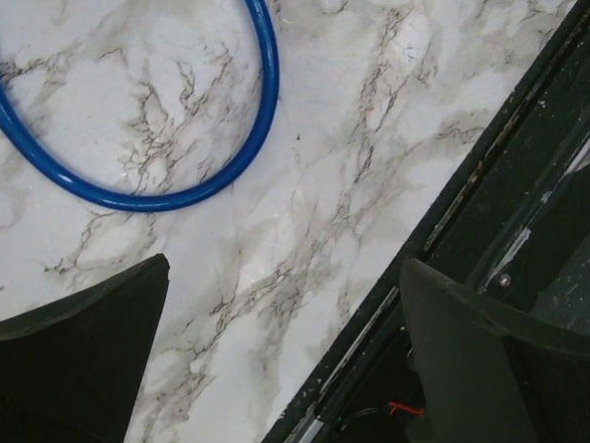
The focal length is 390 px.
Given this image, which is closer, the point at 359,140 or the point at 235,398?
the point at 359,140

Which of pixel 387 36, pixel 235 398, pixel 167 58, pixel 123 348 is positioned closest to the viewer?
pixel 123 348

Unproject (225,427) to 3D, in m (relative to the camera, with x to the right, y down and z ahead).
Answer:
(-0.060, 0.177, 0.335)

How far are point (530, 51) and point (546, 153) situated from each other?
0.085 metres

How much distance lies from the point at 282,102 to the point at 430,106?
0.115m

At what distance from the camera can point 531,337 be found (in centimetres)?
7.4

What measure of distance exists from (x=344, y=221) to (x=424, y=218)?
0.069 m

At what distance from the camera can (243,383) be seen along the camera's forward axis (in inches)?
12.87

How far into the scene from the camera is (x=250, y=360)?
322 millimetres

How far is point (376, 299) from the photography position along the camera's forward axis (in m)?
0.335

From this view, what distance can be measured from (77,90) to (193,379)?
231 mm

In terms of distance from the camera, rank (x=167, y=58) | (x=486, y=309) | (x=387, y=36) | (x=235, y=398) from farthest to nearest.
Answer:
1. (x=235, y=398)
2. (x=387, y=36)
3. (x=167, y=58)
4. (x=486, y=309)

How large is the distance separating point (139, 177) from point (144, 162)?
0.036ft

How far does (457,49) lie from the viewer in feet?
0.944

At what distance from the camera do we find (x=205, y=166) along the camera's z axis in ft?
0.906

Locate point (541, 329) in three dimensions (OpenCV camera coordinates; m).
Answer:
(0.052, 0.023, 0.081)

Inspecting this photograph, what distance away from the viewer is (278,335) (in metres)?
0.322

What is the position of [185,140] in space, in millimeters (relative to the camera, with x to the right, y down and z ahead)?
(-75, -56, 269)

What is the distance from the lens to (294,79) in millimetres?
272

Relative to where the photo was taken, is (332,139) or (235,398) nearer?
(332,139)

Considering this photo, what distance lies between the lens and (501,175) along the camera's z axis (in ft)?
1.063

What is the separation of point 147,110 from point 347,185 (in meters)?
0.151

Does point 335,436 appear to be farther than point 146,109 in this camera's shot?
Yes
